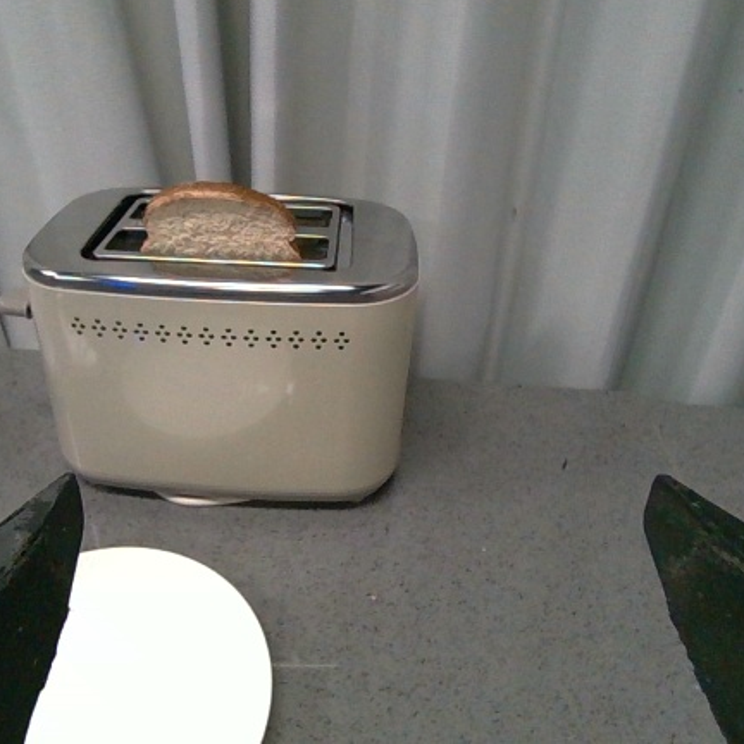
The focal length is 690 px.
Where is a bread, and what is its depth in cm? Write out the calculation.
Position in the image: (198, 219)
Opposite edges: (143, 217), (294, 224)
Apparent size = sqrt((294 - 143)^2 + (224 - 217)^2) = 151 px
Real size: about 9.1 cm
Depth = focal length * real size / apparent size = 690 * 9.1 / 151 = 41.6 cm
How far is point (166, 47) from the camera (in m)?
0.543
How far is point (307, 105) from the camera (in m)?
0.562
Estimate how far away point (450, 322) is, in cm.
62.7
